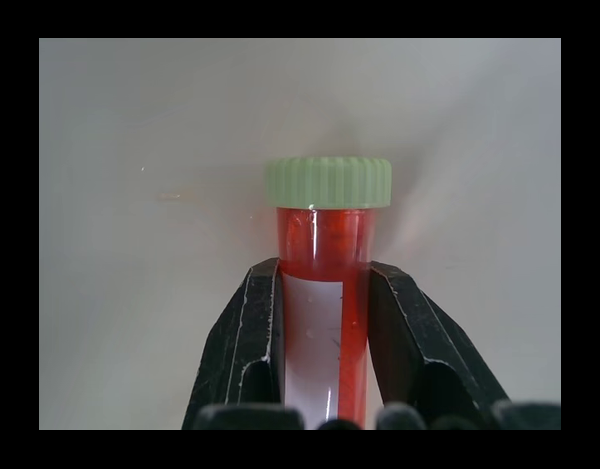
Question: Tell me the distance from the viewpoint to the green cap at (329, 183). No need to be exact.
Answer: roughly 0.08 m

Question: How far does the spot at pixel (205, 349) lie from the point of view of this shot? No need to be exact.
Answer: roughly 0.06 m

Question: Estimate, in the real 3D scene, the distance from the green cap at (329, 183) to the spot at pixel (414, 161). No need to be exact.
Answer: roughly 0.05 m

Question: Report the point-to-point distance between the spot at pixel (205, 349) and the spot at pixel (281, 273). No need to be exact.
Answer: roughly 0.03 m

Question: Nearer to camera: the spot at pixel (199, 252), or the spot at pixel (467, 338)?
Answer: the spot at pixel (467, 338)

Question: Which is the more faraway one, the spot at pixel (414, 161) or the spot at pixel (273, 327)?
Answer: the spot at pixel (414, 161)

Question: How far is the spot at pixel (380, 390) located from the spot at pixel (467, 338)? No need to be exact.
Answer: roughly 0.03 m

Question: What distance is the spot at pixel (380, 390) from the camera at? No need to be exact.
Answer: roughly 0.08 m

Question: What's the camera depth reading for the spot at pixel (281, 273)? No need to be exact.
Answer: roughly 0.09 m

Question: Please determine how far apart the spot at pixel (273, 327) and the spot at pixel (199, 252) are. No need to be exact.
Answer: roughly 0.06 m

